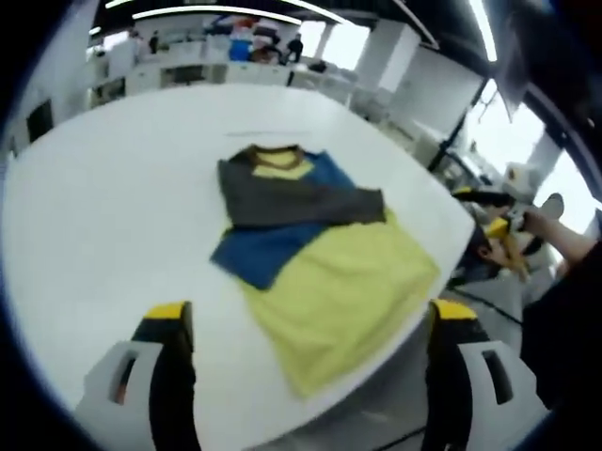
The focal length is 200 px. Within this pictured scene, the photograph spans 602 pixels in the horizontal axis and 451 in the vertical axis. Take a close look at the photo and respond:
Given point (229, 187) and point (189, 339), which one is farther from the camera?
point (229, 187)

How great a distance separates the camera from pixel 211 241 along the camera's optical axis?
0.853 feet

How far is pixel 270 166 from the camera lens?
0.40 metres

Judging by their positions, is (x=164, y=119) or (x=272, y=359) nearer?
(x=272, y=359)

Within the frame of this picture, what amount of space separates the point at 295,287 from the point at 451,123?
4.99 m

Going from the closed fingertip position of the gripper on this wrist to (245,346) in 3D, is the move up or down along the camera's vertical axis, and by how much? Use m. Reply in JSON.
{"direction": "down", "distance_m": 0.092}

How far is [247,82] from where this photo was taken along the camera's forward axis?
185.9cm

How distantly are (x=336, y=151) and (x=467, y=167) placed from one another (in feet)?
2.04

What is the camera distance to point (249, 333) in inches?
7.74

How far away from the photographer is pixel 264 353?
185 mm

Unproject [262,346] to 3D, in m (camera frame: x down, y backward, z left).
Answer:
(0.144, -0.191, 0.052)

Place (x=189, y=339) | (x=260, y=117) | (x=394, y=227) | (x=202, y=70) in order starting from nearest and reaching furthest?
(x=189, y=339) < (x=394, y=227) < (x=260, y=117) < (x=202, y=70)

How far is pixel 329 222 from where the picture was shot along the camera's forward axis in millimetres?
340

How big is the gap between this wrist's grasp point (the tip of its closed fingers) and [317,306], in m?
0.13

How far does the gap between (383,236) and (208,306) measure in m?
0.32

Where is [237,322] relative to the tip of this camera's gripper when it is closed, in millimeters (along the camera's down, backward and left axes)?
(70, -76, 81)

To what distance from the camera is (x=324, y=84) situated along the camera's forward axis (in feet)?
6.60

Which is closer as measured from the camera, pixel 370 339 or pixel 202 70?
pixel 370 339

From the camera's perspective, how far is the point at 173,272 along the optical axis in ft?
0.69

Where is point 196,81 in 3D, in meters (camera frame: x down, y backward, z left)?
(-2.090, -2.116, 1.700)

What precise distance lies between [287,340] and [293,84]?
3474mm

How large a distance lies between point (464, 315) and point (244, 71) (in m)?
2.53

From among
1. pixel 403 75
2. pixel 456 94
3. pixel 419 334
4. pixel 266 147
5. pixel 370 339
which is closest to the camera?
pixel 370 339

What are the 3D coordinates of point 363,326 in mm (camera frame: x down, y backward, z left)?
(145, -237, -74)

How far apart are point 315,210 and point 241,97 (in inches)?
26.51

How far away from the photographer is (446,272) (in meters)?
0.37

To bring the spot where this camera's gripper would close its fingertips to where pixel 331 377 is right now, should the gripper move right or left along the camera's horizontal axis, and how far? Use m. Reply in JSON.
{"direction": "right", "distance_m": 0.030}
